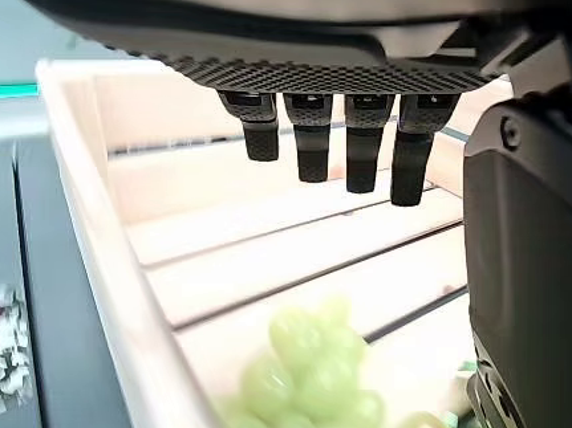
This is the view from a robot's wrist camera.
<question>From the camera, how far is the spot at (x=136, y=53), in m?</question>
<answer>0.066 m.</answer>
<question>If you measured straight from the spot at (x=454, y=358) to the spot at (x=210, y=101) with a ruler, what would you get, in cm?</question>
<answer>About 27.2 cm, straight-line.</answer>
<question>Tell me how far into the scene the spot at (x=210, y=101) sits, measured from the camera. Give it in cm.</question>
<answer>34.7 cm from the camera.</answer>
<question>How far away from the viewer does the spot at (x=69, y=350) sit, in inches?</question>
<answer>Depth: 9.7 in.</answer>
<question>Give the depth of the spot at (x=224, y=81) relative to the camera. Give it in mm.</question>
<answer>Roughly 86 mm from the viewpoint.</answer>
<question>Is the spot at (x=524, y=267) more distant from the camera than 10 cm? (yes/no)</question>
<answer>No</answer>
